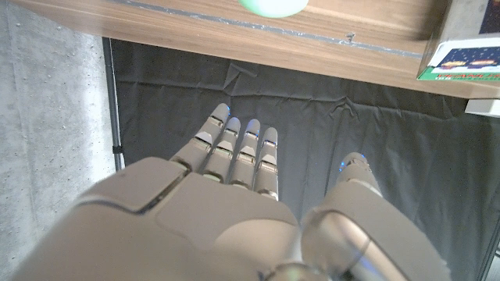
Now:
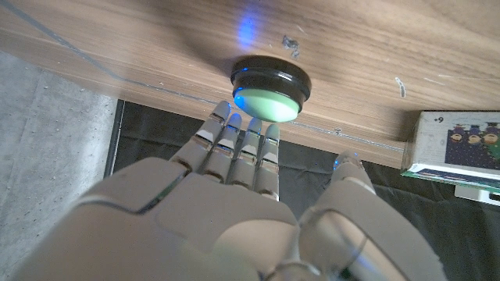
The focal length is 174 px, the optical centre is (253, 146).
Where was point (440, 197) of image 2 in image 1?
[449, 114]
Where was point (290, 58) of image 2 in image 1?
out of view
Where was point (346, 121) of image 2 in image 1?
[362, 16]
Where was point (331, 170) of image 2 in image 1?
[338, 97]
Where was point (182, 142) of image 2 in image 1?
[182, 82]
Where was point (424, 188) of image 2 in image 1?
[434, 106]
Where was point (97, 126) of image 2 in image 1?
[89, 71]
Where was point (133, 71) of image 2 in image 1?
out of view
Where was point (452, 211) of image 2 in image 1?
[459, 128]
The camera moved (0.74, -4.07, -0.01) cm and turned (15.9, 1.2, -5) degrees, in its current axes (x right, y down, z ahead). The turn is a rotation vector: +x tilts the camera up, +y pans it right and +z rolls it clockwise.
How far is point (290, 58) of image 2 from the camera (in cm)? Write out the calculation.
Match in image 1: out of view, so can't triangulate
Depth by eye ≈ 14.4 cm
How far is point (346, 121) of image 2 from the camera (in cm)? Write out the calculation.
Match in image 1: (362, 16)
Lens distortion: small, but non-square pixels can throw off triangulation
Depth by eye ≈ 26.5 cm
